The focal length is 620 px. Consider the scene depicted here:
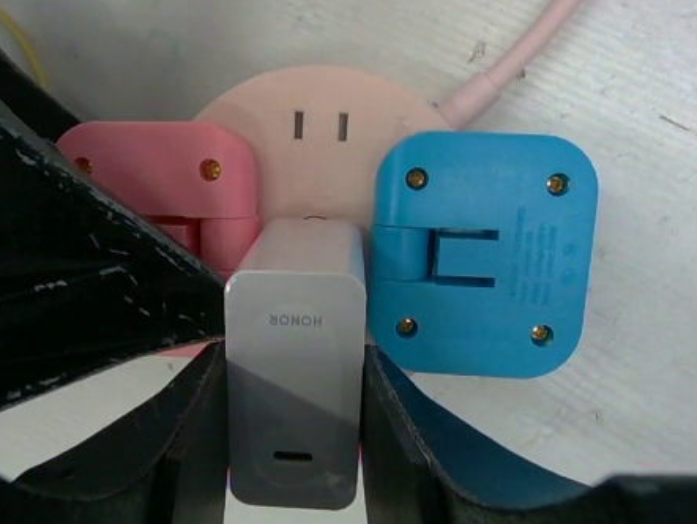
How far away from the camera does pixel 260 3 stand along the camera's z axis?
0.684ft

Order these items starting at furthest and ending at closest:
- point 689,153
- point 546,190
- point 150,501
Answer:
1. point 689,153
2. point 546,190
3. point 150,501

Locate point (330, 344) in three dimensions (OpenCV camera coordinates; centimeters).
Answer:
(-0.4, 1.7, 12.6)

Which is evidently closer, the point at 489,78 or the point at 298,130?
the point at 298,130

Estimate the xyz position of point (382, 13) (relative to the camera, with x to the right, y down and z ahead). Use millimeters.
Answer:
(11, -80, 203)

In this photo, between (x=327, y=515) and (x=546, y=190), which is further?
(x=327, y=515)

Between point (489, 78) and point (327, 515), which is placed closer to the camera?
point (489, 78)

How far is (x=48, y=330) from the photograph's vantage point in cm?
13.1

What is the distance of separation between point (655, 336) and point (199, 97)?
0.573 ft

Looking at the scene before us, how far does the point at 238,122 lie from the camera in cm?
17.7

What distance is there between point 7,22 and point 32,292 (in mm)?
153

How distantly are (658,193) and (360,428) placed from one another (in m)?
0.128

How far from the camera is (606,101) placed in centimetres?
19.8

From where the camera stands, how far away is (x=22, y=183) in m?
0.116

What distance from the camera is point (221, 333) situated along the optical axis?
156mm

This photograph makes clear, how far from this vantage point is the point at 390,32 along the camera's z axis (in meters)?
0.204

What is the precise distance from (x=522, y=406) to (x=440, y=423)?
13.8 cm

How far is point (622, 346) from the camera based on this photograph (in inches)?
8.35

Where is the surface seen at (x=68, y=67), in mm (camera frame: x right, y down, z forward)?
(-104, -72, 224)

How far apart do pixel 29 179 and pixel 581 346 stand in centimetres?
17.7

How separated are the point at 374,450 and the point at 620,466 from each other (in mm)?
146

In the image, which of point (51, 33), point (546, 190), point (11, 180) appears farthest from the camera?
point (51, 33)

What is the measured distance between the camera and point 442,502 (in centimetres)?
6.3
